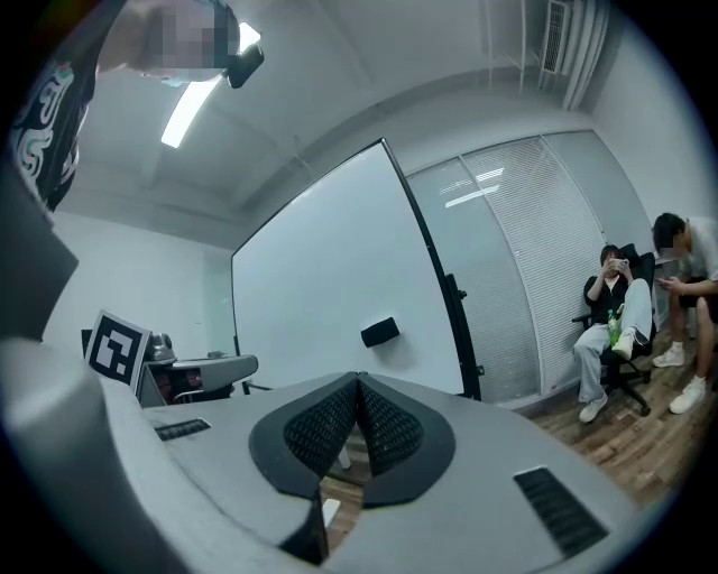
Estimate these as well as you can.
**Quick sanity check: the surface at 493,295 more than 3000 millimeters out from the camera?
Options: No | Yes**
No

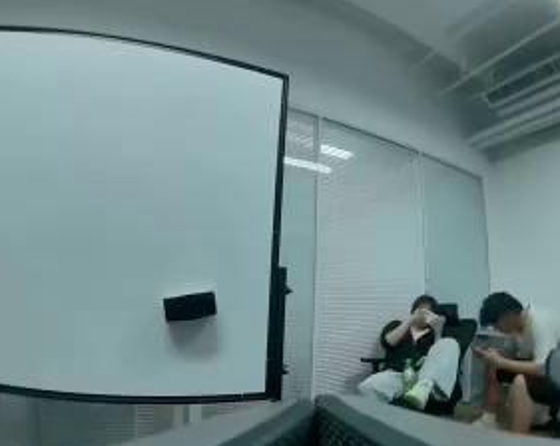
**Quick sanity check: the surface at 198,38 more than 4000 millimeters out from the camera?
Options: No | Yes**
No

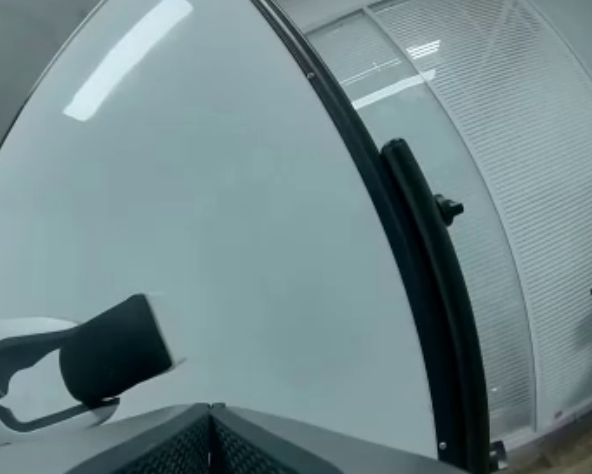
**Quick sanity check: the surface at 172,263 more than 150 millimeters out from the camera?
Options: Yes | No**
Yes

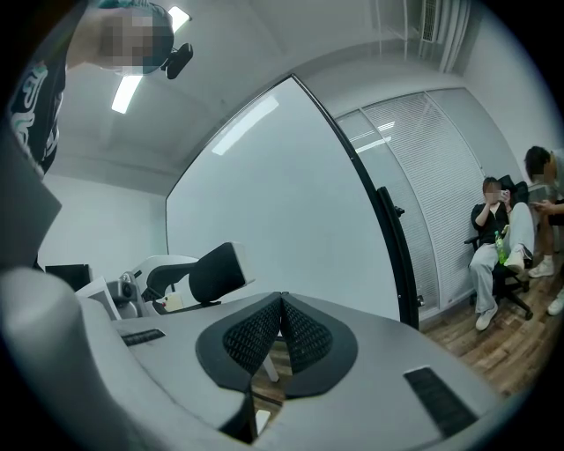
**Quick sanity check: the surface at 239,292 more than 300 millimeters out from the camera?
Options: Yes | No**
Yes

